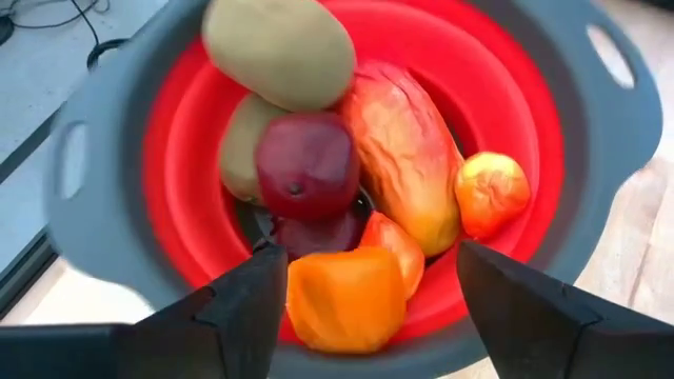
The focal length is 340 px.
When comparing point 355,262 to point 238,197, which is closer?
point 355,262

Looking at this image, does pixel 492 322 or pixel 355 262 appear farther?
pixel 355 262

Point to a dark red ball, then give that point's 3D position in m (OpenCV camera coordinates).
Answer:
(305,163), at (-0.012, -0.010, 0.123)

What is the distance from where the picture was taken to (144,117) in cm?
14.9

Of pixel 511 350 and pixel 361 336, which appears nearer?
pixel 511 350

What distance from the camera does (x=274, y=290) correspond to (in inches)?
3.52

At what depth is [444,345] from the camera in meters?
0.109

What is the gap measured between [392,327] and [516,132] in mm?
113

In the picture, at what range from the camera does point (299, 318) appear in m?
0.112

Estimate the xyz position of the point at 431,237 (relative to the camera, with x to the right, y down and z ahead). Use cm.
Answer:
(4.1, 2.0, 15.2)

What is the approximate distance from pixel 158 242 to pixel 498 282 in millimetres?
119

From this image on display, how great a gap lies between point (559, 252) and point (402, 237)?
0.058m

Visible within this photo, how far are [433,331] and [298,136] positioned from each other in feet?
0.278

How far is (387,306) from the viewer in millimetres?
112

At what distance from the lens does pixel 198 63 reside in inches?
6.62

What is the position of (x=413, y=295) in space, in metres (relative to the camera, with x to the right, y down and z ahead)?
(0.030, 0.042, 0.140)

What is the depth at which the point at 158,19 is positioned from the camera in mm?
156

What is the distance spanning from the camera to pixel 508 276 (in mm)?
79
